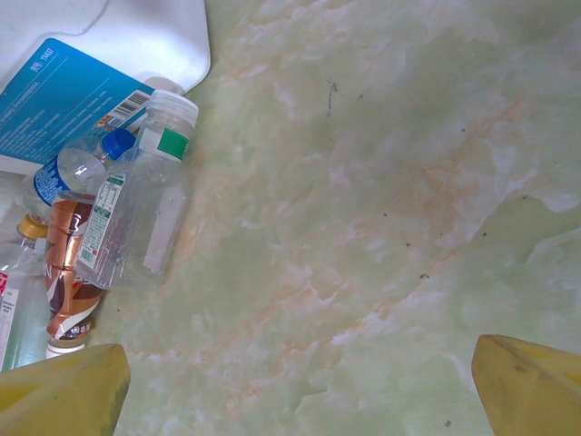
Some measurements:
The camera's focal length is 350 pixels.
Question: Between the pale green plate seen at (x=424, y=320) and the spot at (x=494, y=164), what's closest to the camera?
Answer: No pale green plate visible

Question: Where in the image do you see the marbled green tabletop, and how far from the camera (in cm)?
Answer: (x=364, y=227), 21.5 cm

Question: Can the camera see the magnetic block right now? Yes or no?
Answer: No

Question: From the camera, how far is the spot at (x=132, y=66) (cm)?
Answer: 28.7

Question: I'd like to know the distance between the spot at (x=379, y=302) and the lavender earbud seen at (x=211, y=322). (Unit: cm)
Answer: Lavender earbud not visible

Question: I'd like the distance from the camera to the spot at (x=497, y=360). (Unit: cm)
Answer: 8.3

